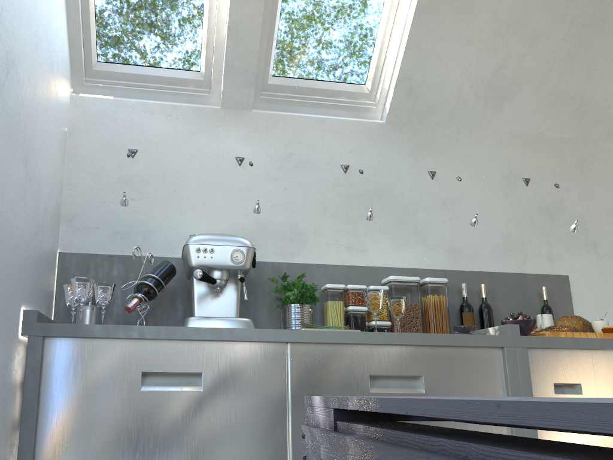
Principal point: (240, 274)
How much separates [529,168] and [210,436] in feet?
8.33

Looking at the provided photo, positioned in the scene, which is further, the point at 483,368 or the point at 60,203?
the point at 60,203

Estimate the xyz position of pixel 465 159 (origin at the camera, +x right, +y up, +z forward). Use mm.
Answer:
(1339, 685, 3117)

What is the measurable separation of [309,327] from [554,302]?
5.32 ft

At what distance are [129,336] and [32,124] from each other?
922 millimetres

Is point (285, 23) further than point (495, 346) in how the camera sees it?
Yes

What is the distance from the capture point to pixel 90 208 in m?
2.72

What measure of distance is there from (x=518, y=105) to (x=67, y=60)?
2.58 metres

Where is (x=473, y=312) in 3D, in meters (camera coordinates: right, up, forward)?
(1.23, -0.20, 2.80)

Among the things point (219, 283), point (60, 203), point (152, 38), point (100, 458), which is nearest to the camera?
point (100, 458)

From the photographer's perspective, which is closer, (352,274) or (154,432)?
(154,432)

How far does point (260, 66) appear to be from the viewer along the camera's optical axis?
292cm

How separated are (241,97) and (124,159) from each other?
744mm

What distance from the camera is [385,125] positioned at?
3088 millimetres

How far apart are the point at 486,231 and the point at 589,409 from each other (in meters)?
3.07

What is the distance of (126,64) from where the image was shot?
2931 millimetres

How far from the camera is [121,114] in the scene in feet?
9.37

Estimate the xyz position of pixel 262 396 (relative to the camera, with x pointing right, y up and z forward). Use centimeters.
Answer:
(8, -49, 209)

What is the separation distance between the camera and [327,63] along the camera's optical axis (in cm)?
303

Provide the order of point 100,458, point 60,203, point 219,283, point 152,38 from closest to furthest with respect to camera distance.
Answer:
point 100,458
point 219,283
point 60,203
point 152,38

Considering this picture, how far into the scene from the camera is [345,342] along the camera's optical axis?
2171 millimetres

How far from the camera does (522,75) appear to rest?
301 cm

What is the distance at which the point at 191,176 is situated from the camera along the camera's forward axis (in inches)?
112
